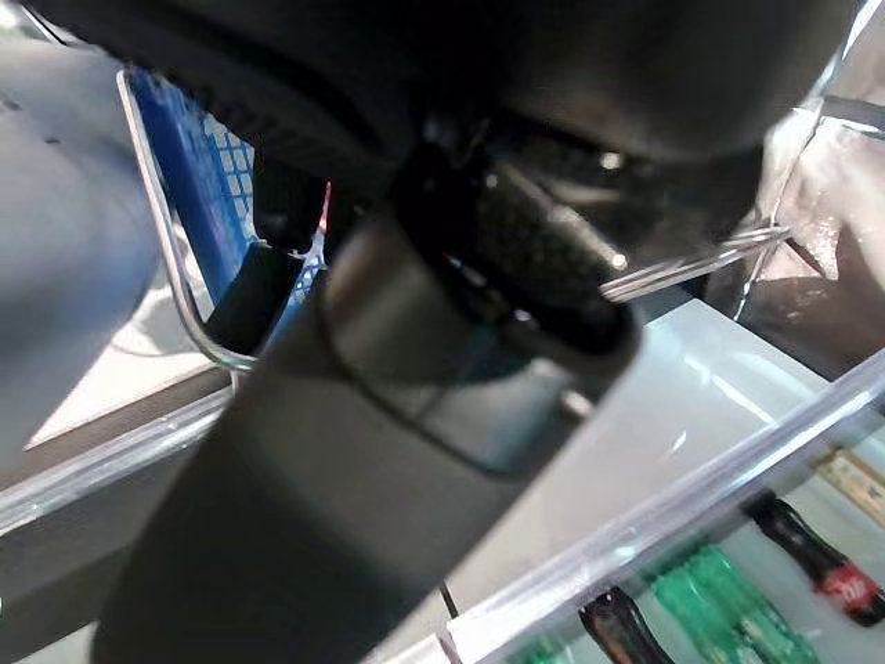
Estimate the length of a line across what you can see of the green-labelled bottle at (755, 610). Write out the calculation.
Real size ≈ 5.6 cm
Endpoints: (736, 628), (767, 599)
Size in the image = √((767 − 736)² + (628 − 599)²) = 42 px
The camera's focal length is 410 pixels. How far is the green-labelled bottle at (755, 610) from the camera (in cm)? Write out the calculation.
Depth = focal length × real size / size in the image = 410 × 5.6 / 42 = 54.7 cm
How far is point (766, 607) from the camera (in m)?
0.510
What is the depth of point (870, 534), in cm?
58.2
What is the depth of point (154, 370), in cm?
59.6
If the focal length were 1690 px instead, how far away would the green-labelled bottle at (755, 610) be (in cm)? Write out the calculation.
Depth = focal length × real size / size in the image = 1690 × 5.6 / 42 = 225.3 cm
